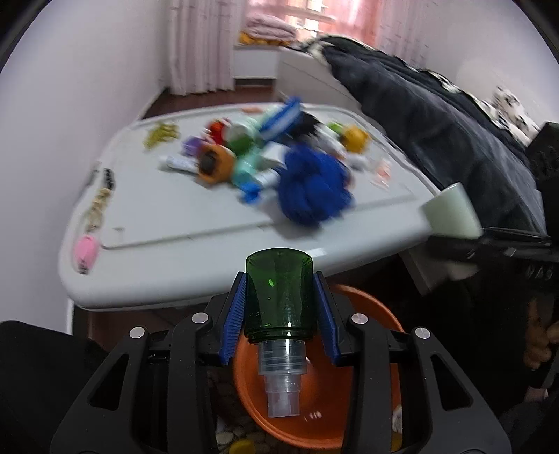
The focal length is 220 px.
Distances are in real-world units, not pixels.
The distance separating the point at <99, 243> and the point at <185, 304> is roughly 144 mm.
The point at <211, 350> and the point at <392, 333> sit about 70 mm from each other.
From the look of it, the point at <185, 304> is 197 mm from the camera.
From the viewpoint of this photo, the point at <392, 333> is 72 mm away.
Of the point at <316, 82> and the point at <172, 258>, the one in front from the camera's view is the point at <172, 258>.
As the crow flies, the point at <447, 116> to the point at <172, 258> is 566 mm.
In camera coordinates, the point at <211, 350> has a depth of 62 mm.
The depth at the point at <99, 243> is 200 mm.
